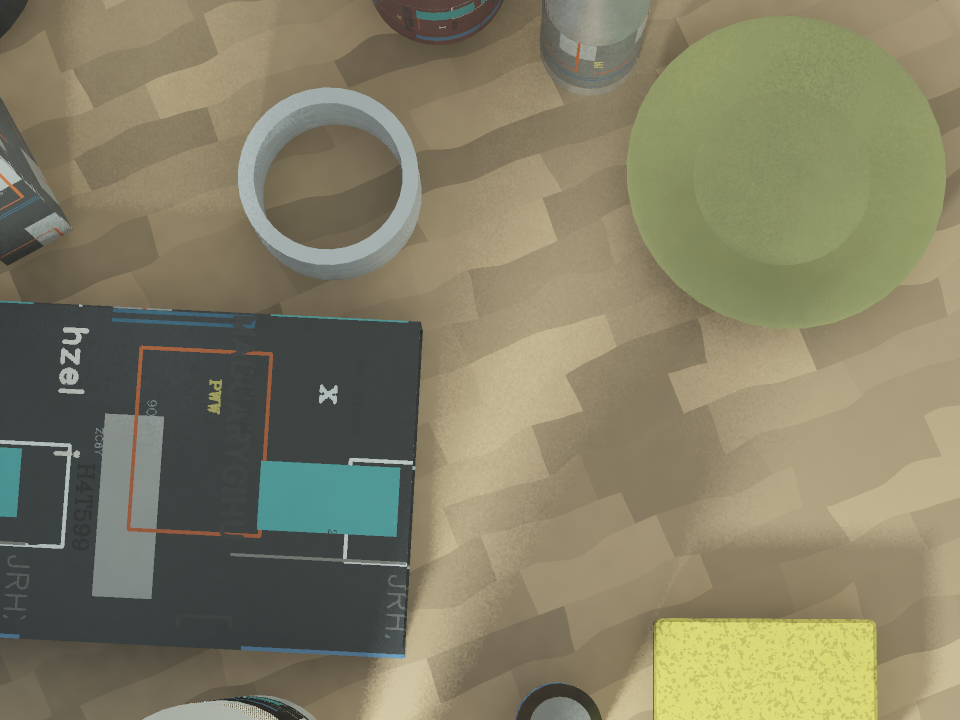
From the camera's point of view, is the plate at 786,172 more than 70 cm away? -> yes
How far from the camera would you say the spot at 823,641 is in centimetres? -> The spot at 823,641 sits about 115.3 cm away.
How far from the camera would you say the spot at 151,360 is in centimetres? -> Approximately 117.2 cm.
What is the direct line distance between the spot at 695,228 and the plate at 786,172 in centimetres? -> Close to 5.7 cm.
Compute the norm of the vector from the spot at 823,641 to the spot at 624,449. (Unit: centimetres) -> Straight line: 14.3 cm.
Could you tell me how far apart the spot at 847,302 and the spot at 736,53 really are in centimetres? -> Looks like 14.4 cm.
